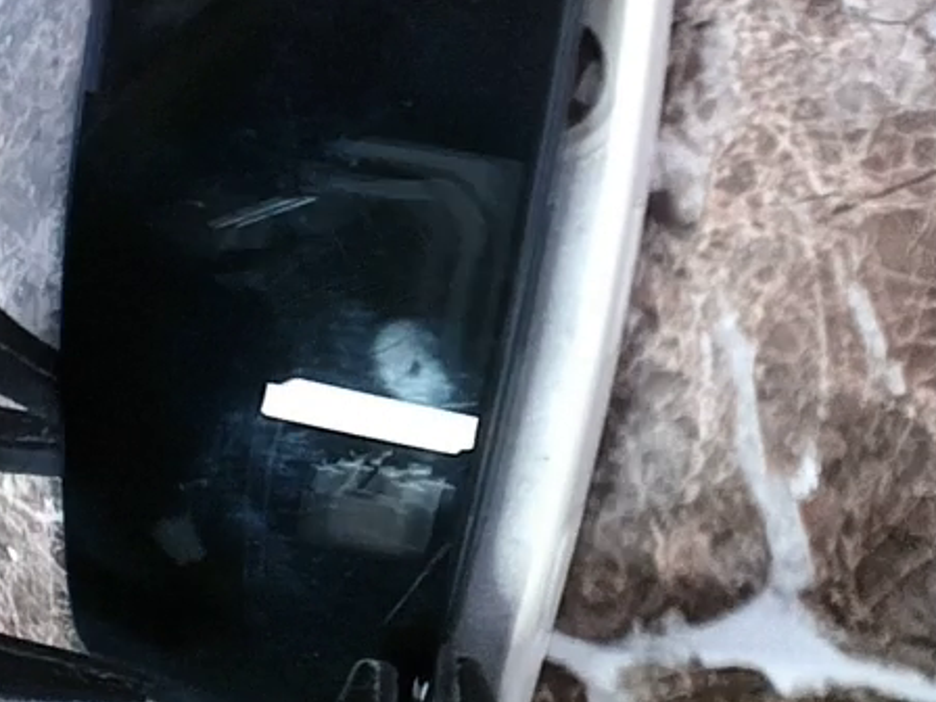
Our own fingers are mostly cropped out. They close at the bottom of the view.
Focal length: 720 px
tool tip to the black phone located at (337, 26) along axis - 3 cm
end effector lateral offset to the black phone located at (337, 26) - 1 cm to the left
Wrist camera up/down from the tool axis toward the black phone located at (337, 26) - up
